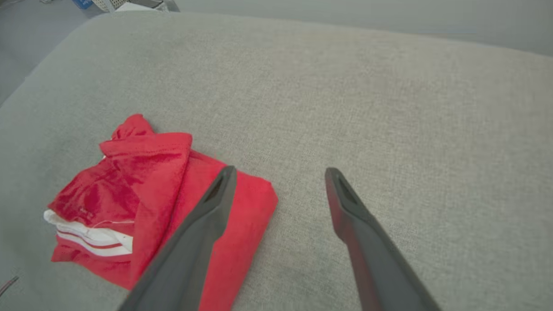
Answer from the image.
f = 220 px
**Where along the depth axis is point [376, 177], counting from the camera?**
22.0 cm

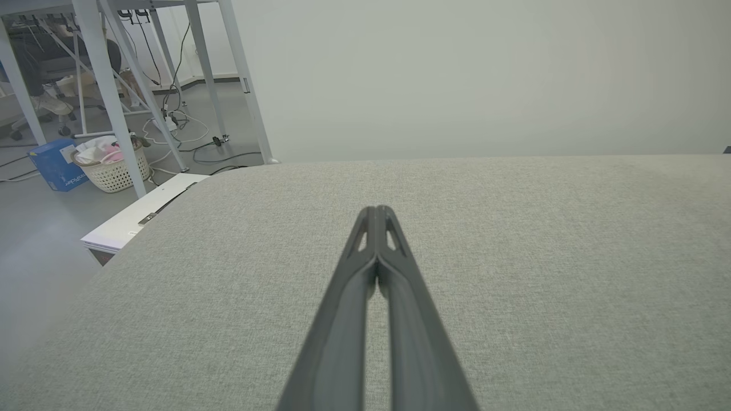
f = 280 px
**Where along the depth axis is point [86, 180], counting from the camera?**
133.1 cm

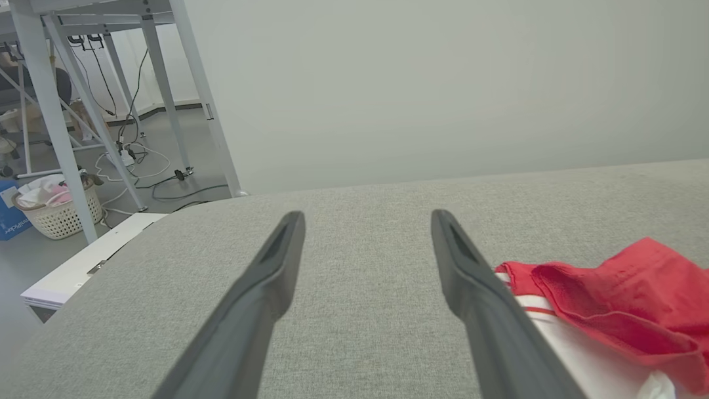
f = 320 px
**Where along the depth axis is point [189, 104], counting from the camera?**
279.9 cm

